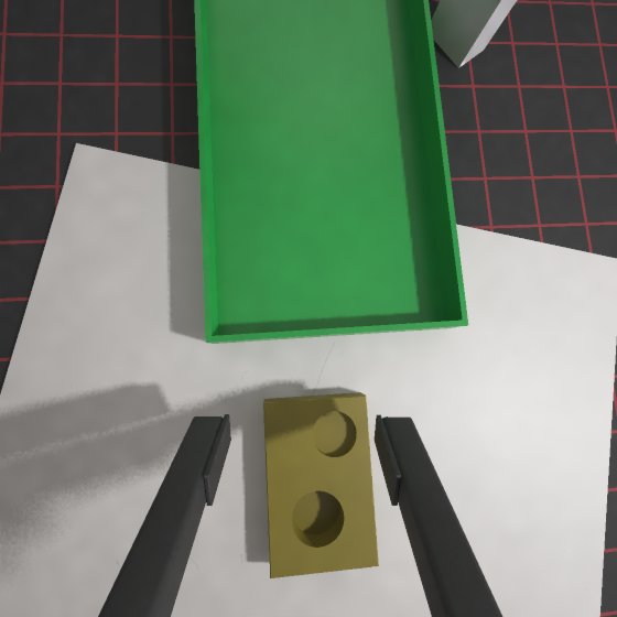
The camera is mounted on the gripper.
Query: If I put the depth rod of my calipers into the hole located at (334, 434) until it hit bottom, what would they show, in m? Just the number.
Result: 0.004
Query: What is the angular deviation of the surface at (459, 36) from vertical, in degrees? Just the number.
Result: 0
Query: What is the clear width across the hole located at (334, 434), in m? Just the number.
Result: 0.020
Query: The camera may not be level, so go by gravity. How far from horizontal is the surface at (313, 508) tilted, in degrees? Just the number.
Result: 0
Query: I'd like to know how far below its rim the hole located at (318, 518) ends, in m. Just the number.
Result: 0.011
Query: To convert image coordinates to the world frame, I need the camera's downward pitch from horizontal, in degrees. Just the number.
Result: 81
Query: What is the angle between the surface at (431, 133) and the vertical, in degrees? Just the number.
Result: 0
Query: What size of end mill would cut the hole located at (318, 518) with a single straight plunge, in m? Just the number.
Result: 0.023
